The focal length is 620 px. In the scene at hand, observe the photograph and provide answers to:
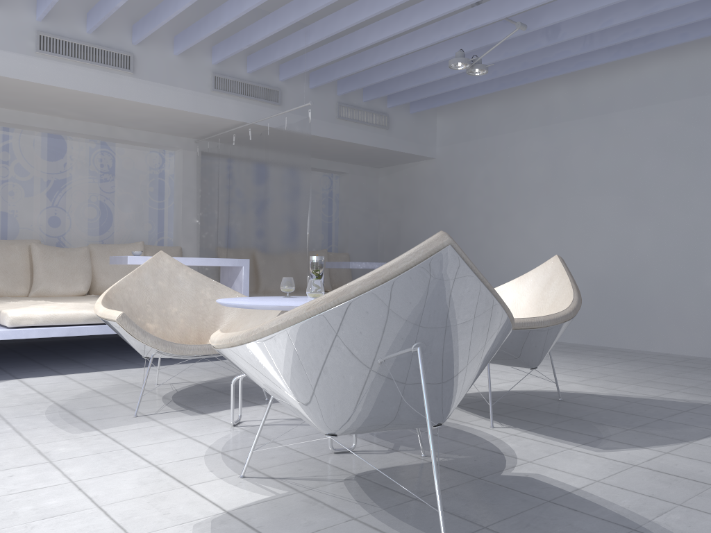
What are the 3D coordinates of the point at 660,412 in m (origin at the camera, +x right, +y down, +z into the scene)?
(1.47, 0.70, 2.96)

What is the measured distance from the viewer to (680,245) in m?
5.14

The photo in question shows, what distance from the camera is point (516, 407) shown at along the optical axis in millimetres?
3035

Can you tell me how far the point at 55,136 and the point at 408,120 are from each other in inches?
143

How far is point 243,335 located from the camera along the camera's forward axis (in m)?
1.58

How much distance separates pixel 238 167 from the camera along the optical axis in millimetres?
5671

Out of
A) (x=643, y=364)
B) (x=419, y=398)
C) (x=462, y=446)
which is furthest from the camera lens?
(x=643, y=364)

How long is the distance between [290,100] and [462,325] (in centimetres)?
476

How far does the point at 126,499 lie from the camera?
175 centimetres

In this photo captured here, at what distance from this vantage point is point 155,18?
4576mm

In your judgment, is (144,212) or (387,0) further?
(144,212)

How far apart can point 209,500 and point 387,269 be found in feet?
2.87

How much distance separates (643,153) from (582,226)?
841 mm

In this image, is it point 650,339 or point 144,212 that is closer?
point 650,339

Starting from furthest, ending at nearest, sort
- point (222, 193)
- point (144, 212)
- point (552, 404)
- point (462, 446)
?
point (144, 212) → point (222, 193) → point (552, 404) → point (462, 446)

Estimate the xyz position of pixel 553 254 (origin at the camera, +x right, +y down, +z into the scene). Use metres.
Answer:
(1.94, -0.12, 6.06)

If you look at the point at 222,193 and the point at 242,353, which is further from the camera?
the point at 222,193

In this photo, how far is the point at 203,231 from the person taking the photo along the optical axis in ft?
20.3

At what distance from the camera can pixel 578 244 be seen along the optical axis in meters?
5.85

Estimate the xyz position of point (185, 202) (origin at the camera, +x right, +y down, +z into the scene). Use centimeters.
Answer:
(-174, -66, 630)

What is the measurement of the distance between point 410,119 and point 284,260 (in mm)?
2740

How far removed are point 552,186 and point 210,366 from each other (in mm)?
3792

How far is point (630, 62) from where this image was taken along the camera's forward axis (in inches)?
216
